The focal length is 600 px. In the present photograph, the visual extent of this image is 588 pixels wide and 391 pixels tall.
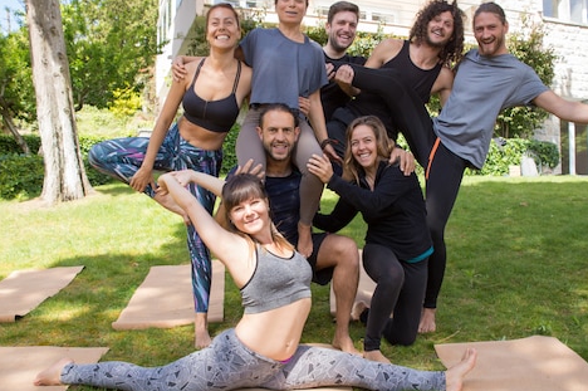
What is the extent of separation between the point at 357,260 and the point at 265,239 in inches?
31.7

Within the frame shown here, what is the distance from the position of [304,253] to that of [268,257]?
27.1 inches

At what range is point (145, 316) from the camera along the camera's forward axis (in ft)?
14.6

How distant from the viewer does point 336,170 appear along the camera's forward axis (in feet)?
12.6

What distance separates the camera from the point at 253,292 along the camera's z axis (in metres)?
2.82

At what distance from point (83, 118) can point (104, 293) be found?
25.3 m

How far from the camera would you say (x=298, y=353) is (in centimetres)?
306

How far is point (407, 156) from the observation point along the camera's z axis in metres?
3.60

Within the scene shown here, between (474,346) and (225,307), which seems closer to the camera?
(474,346)

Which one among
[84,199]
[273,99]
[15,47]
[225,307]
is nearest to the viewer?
[273,99]

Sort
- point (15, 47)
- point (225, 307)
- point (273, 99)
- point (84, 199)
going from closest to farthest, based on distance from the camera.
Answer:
point (273, 99)
point (225, 307)
point (84, 199)
point (15, 47)

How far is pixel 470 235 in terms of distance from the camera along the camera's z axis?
6.83m

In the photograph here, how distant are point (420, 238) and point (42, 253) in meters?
4.89

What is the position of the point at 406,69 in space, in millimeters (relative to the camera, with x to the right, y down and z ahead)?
(750, -837, 4017)

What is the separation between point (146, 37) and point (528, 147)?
10034 mm

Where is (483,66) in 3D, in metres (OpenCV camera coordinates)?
(1.30, -0.89, 4.13)

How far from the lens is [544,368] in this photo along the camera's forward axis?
10.6 feet

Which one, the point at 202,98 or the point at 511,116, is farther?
the point at 511,116

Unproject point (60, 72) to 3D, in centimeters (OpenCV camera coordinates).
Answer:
(-400, -211, 1040)

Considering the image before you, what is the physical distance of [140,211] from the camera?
9.03 m

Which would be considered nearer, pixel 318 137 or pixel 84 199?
pixel 318 137

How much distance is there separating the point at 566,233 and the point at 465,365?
419 cm

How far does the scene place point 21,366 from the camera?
3431 millimetres
